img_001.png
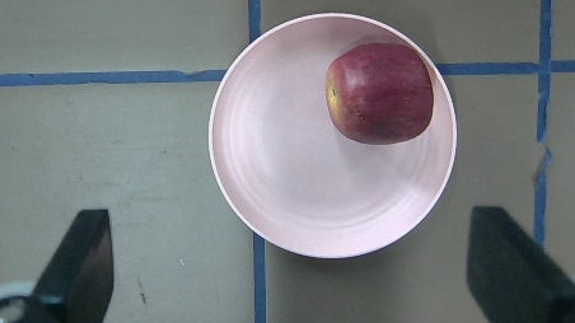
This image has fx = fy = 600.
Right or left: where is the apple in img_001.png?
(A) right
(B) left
(A)
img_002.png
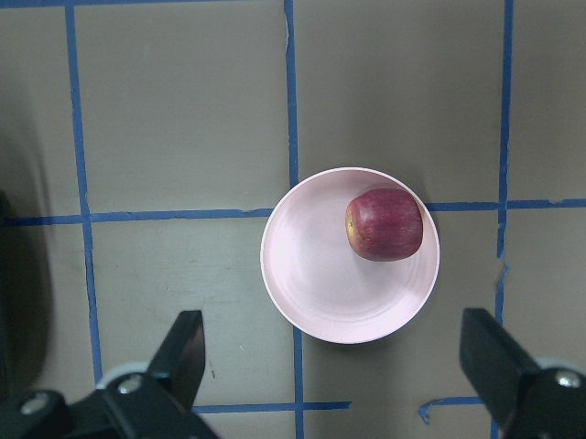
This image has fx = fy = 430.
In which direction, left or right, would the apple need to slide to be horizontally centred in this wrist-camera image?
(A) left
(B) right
(A)
